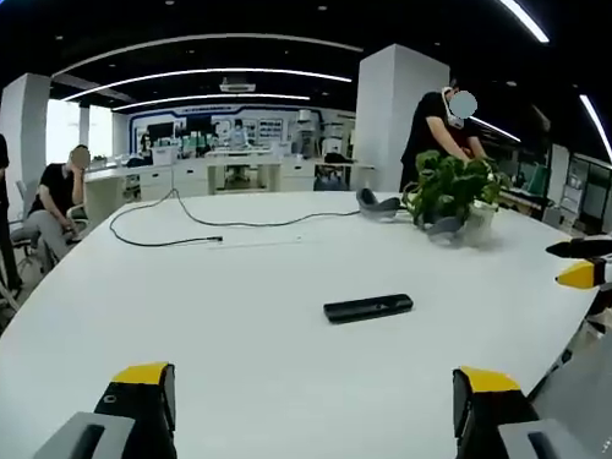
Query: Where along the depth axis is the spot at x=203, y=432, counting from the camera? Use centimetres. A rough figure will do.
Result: approximately 18 centimeters
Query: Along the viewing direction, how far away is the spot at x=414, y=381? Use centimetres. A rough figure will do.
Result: approximately 25 centimeters
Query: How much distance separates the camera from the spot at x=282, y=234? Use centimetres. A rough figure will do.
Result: approximately 70 centimeters
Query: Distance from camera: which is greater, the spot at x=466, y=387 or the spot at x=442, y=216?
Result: the spot at x=442, y=216
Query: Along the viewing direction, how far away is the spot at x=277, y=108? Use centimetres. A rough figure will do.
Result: approximately 541 centimeters
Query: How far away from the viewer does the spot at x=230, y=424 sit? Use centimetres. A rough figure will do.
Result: approximately 20 centimeters
